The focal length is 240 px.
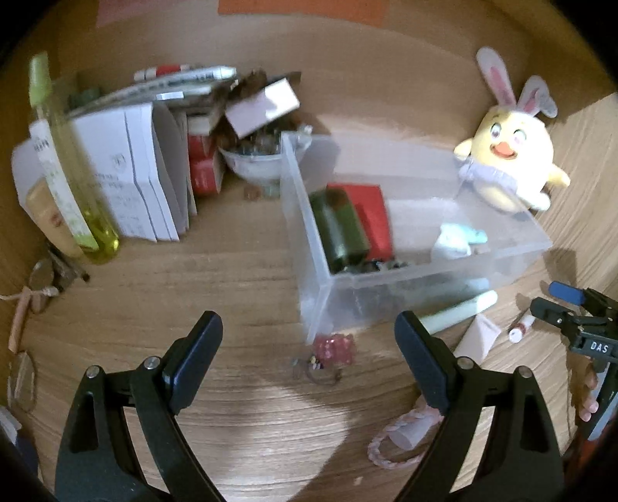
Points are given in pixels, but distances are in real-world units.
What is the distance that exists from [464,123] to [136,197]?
0.478 meters

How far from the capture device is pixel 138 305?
156 mm

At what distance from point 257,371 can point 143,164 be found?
0.169m

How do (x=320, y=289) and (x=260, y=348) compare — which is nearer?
(x=320, y=289)

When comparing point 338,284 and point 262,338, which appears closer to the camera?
point 338,284

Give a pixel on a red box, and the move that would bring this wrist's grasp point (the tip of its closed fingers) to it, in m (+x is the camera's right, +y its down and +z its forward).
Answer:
[373, 216], offset (0.060, -0.066, 0.082)

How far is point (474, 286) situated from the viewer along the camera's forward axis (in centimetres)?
16.2

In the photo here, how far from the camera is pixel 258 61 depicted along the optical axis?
0.713 ft

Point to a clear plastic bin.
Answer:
(390,297)

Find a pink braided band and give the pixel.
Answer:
(394, 448)

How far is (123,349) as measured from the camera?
129 mm

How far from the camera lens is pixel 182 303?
16.5 cm

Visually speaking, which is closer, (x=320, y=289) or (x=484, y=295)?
(x=320, y=289)

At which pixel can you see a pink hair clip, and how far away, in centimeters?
[333,348], 15.2 centimeters

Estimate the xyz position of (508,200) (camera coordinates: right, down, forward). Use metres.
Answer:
(0.246, -0.061, 0.211)

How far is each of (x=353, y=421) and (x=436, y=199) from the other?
28.7 cm

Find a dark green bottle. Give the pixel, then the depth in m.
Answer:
(340, 232), 0.161 m

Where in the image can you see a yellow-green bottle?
[73,201]

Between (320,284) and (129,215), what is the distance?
0.195 m

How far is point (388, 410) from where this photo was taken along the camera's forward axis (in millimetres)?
125

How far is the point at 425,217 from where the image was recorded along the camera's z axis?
0.261m

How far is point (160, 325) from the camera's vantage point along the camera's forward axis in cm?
14.9

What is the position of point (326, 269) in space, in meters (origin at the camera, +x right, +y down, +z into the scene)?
(0.008, 0.008, 0.102)
